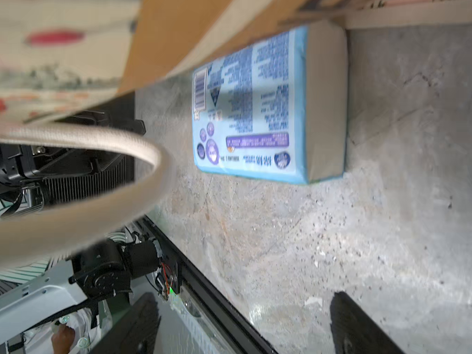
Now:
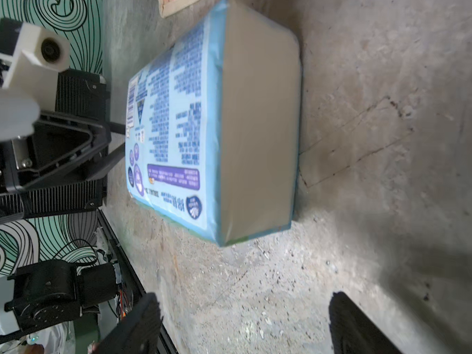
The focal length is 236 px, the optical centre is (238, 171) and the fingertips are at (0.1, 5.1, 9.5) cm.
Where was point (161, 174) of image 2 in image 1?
[244, 142]
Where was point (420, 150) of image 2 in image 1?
[444, 108]
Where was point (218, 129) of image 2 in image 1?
[304, 102]
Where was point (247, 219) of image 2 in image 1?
[321, 166]
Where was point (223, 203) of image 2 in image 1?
[308, 153]
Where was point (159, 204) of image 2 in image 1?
[238, 167]
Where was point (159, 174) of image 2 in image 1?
[241, 142]
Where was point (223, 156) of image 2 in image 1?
[308, 121]
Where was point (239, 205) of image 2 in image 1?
[315, 157]
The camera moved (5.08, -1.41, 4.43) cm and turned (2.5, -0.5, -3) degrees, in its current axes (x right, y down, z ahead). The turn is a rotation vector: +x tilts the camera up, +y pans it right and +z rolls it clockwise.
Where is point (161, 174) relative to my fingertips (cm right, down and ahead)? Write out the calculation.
In image 1: (244, 142)
Lens distortion: small
Without the rotation = (244, 142) rotated by (-2.5, 0.5, 3) degrees = (247, 153)
Parallax in x = 247 - 161 = 86 px
Pixels from centre = 247 - 238 = 9 px
Depth = (focal length · move right - pixels from centre · move ahead) / parallax = (236 · 5.08 - 9 · 4.43) / 86 = (1198.88 - 39.87) / 86 = 1159.01 / 86 = 13.5 cm
Right of the camera = (x - centre x) · depth / focal length = (161 - 238) · 13.5 / 236 = -4.4 cm
Down from the camera = (y - centre y) · depth / focal length = (174 - 171) · 13.5 / 236 = 0.2 cm
Offset = (right, down, depth) - fingertips = (-4.4, 0.2, 13.5) - (0.1, 5.1, 9.5) = (-4.5, -4.9, 4.0) cm
Between the fingers? no
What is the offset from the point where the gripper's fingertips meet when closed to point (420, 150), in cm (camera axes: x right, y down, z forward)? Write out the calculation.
In image 1: (444, 108)
Lens distortion: small
Without the rotation = (444, 108) rotated by (-2.5, 0.5, 3) degrees = (448, 129)
Parallax in x = 448 - 420 = 28 px
Pixels from centre = 448 - 238 = 210 px
Depth = (focal length · move right - pixels from centre · move ahead) / parallax = (236 · 5.08 - 210 · 4.43) / 28 = (1198.88 - 930.3) / 28 = 268.58 / 28 = 9.6 cm
Right of the camera = (x - centre x) · depth / focal length = (420 - 238) · 9.6 / 236 = 7.4 cm
Down from the camera = (y - centre y) · depth / focal length = (150 - 171) · 9.6 / 236 = -0.9 cm
Offset = (right, down, depth) - fingertips = (7.4, -0.9, 9.6) - (0.1, 5.1, 9.5) = (7.3, -6.0, 0.1) cm
Between the fingers? no
